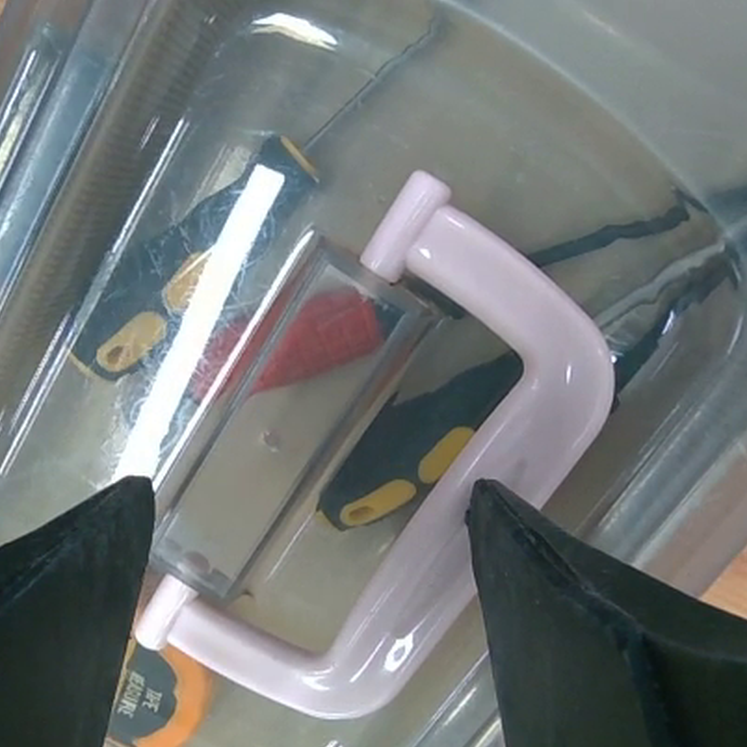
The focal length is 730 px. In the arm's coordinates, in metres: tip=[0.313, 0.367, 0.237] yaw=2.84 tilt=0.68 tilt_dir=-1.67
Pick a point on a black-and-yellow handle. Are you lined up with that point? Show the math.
Black-and-yellow handle: at (145, 298)
Going straight down, the gripper lands at: (328, 467)
Offset right in the picture ~ -0.047 m
Offset up in the picture ~ 0.039 m
Picture right, in the arm's axes = (cos(yaw), sin(yaw)) = (cos(2.84), sin(2.84)) = (-0.955, 0.297)
Picture up, in the arm's axes = (-sin(yaw), cos(yaw)) = (-0.297, -0.955)
Move = offset right * picture right + offset up * picture up = -0.047 * (-0.955, 0.297) + 0.039 * (-0.297, -0.955) = (0.033, -0.051) m
New position = tip + move = (0.313, 0.367) + (0.033, -0.051) = (0.346, 0.316) m
Length of the move = sqrt(0.033**2 + (-0.051)**2) = 0.061 m
Lined up (within 0.02 m)? 0.061 >= 0.02, so no
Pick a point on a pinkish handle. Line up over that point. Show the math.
Pinkish handle: at (541, 428)
Going straight down, the gripper lands at: (328, 467)
Offset right in the picture ~ 0.046 m
Offset up in the picture ~ 0.016 m
Picture right, in the arm's axes = (cos(yaw), sin(yaw)) = (cos(2.84), sin(2.84)) = (-0.955, 0.297)
Picture up, in the arm's axes = (-sin(yaw), cos(yaw)) = (-0.297, -0.955)
Move = offset right * picture right + offset up * picture up = 0.046 * (-0.955, 0.297) + 0.016 * (-0.297, -0.955) = (-0.049, -0.002) m
New position = tip + move = (0.313, 0.367) + (-0.049, -0.002) = (0.264, 0.365) m
Length of the move = sqrt((-0.049)**2 + (-0.002)**2) = 0.049 m
Already lined up (within 0.02 m)? 0.049 >= 0.02, so no
